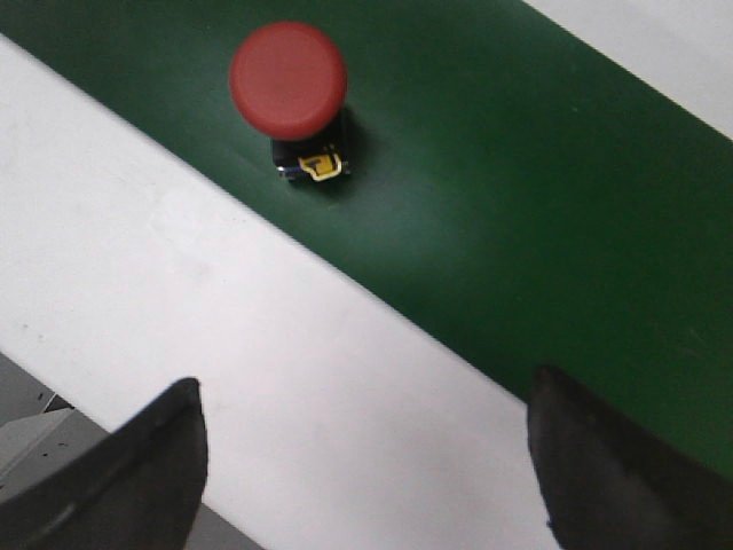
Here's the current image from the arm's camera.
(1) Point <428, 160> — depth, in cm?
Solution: 25.6
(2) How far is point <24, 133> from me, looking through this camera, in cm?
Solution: 33.2
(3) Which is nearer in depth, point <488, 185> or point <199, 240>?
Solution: point <488, 185>
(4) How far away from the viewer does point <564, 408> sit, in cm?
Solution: 9.7
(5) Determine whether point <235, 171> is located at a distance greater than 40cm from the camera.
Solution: No
